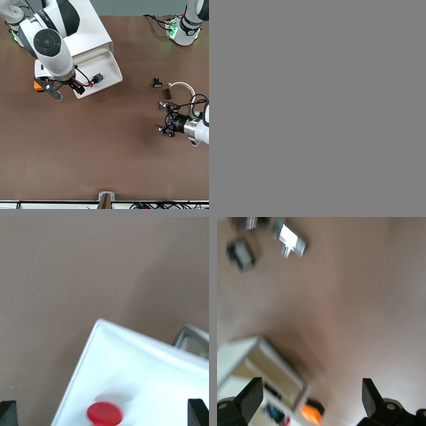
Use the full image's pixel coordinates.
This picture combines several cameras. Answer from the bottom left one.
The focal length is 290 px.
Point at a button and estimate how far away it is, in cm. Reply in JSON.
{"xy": [103, 415], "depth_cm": 29.6}
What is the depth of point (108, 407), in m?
0.306
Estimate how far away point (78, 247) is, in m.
0.428
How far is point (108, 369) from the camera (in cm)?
30.6
